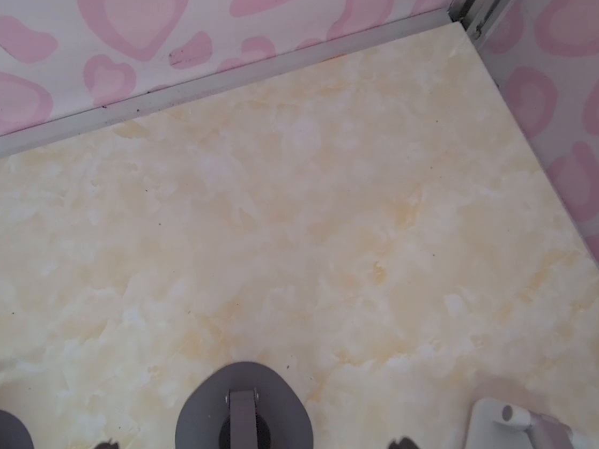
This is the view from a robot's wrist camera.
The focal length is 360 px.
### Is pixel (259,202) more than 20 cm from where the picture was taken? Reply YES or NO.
YES

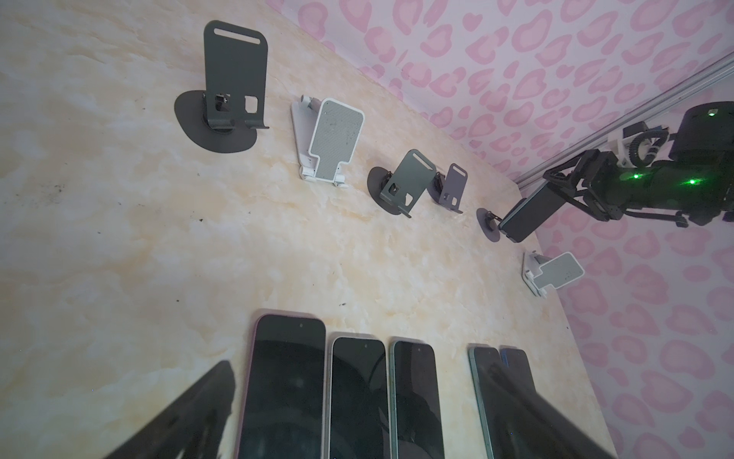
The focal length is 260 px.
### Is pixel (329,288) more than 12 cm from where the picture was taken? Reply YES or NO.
YES

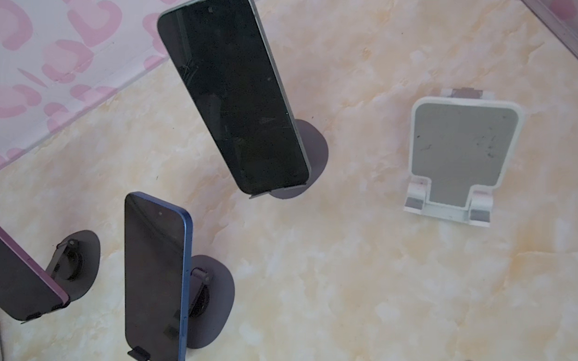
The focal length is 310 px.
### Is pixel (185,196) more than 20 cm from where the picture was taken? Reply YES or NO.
YES

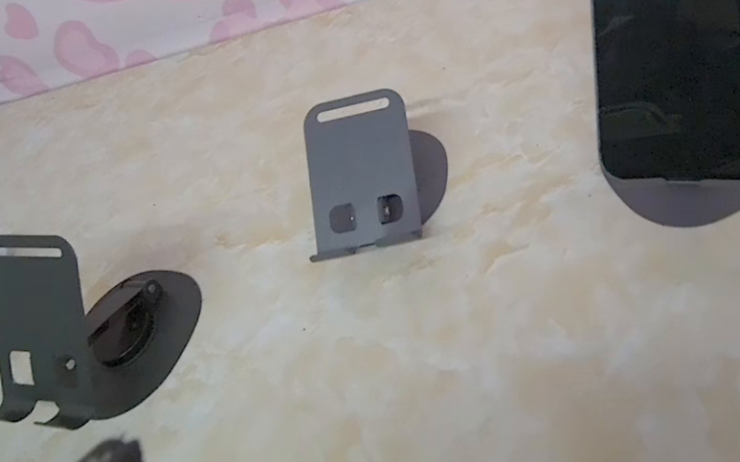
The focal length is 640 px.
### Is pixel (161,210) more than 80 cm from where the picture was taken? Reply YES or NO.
NO

